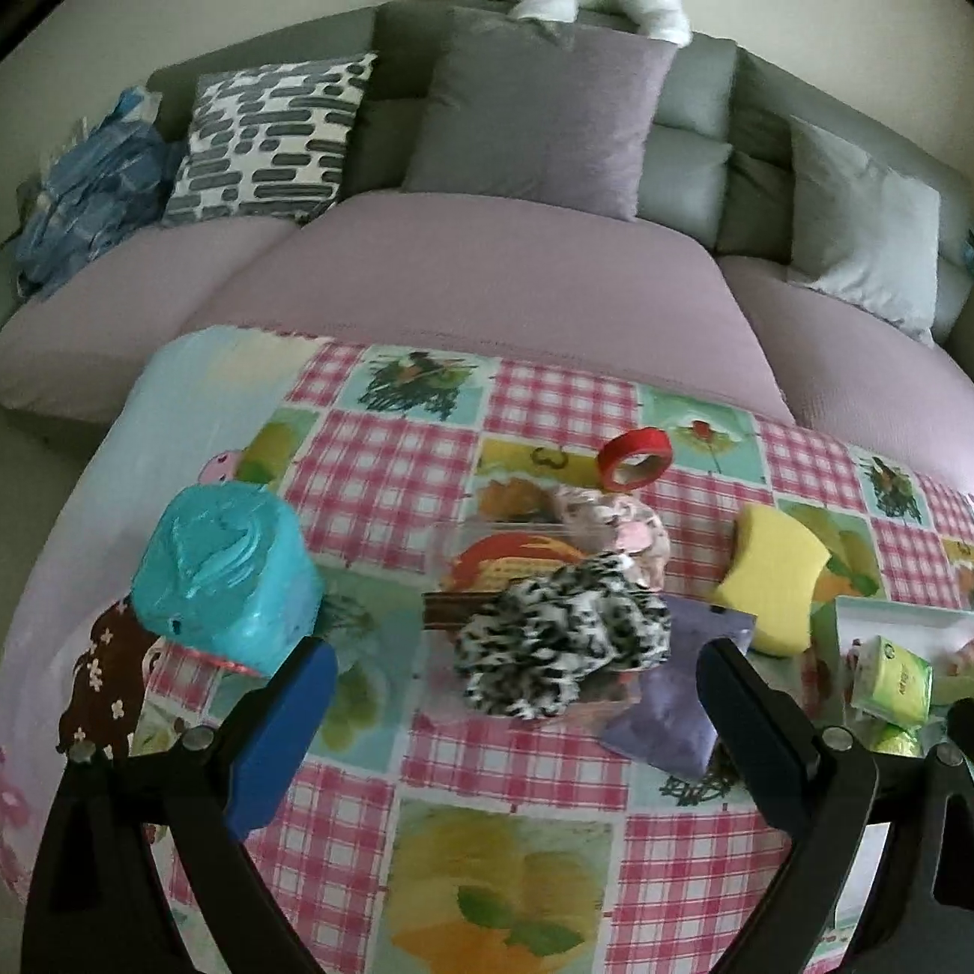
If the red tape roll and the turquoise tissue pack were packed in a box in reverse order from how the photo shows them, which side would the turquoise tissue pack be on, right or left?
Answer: Right
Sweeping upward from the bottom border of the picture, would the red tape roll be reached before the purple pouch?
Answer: No
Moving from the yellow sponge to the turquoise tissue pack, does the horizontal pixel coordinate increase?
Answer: No
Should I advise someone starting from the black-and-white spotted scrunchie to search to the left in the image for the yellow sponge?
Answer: No
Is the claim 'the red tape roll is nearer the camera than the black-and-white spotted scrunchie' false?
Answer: Yes
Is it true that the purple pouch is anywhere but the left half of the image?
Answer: Yes
